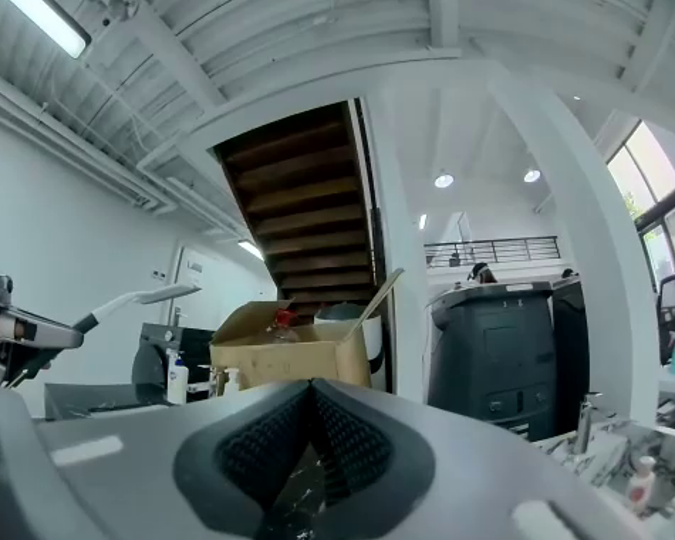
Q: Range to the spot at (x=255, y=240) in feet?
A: 7.3
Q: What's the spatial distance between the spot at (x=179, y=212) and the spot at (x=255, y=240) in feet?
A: 4.7
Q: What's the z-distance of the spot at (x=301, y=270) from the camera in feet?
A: 8.1
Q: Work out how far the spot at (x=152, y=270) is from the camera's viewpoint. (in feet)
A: 6.9
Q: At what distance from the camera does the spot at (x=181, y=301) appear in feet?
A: 8.1
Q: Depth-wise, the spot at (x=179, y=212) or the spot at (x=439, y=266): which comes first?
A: spot at (x=179, y=212)
